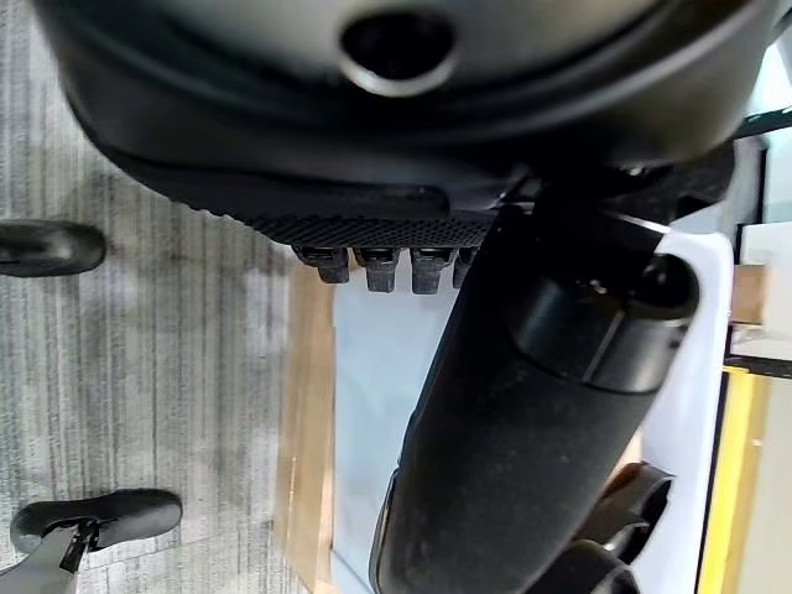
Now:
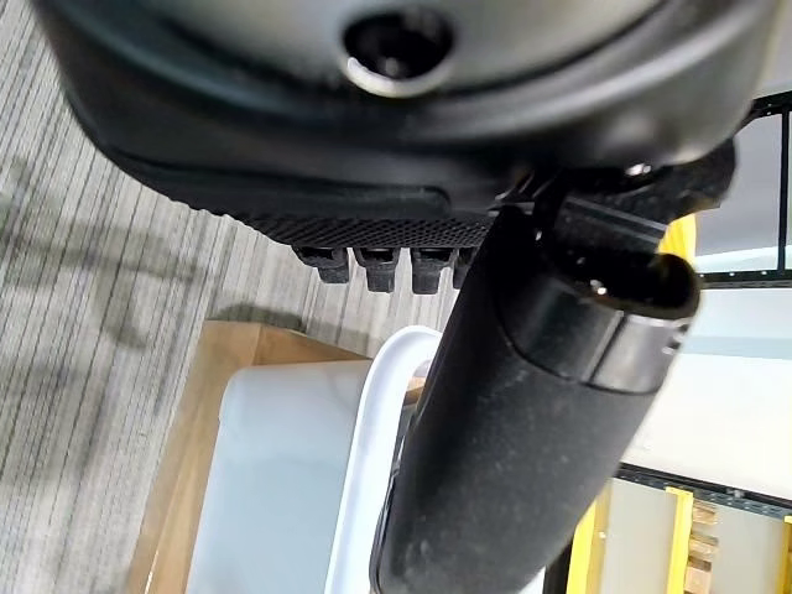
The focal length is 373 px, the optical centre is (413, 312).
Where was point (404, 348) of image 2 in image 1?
hidden
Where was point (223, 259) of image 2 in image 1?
hidden
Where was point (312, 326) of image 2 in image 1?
hidden
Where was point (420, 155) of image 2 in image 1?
on the gripper
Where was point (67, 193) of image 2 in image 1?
hidden
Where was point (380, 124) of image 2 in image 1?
on the gripper
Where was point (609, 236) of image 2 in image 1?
on the gripper
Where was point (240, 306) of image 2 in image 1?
hidden
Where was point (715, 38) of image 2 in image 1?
on the gripper
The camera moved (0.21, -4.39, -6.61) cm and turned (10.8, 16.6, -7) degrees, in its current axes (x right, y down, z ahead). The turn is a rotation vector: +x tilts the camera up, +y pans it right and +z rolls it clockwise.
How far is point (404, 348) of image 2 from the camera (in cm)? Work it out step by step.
In image 1: hidden, so can't triangulate
Depth by eye: about 32.2 cm
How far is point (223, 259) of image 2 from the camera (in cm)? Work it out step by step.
In image 1: hidden, so can't triangulate
Depth by eye: about 63.4 cm
